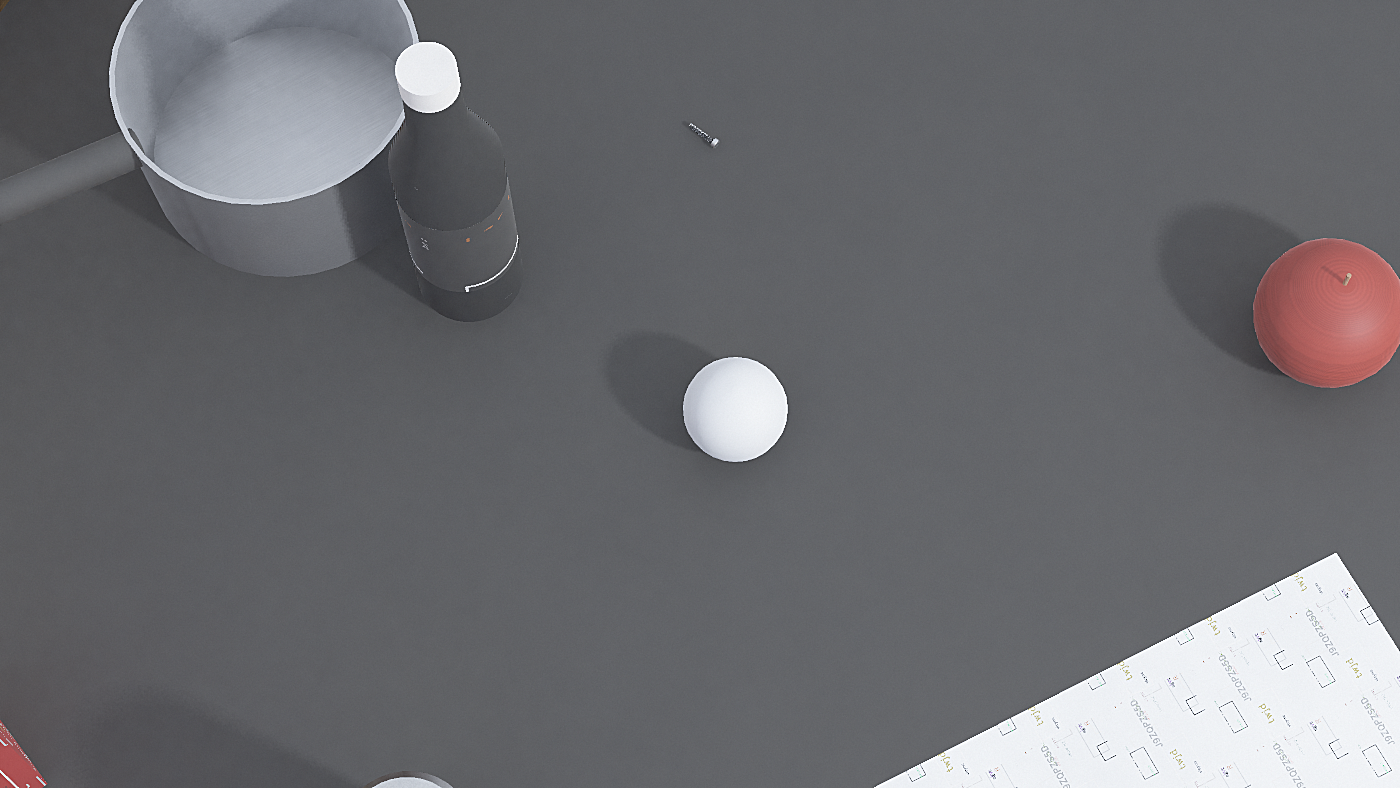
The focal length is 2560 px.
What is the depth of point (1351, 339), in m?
1.36
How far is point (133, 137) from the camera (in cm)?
138.3
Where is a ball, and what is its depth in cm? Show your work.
Location: (735, 409)
Endpoints: (698, 372), (771, 445)
Apparent size = sqrt((771 - 698)^2 + (445 - 372)^2) = 103 px
Real size ≈ 5.5 cm
Distance = focal length * real size / apparent size = 2560 * 5.5 / 103 = 136.7 cm
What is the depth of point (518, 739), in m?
1.35
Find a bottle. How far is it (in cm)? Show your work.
Location: (452, 192)
Endpoints: (394, 191), (506, 171)
Apparent size = sqrt((506 - 394)^2 + (191 - 171)^2) = 114 px
Real size ≈ 5.8 cm
Distance = focal length * real size / apparent size = 2560 * 5.8 / 114 = 130.2 cm
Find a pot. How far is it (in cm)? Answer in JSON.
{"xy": [250, 128], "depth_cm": 148.6}
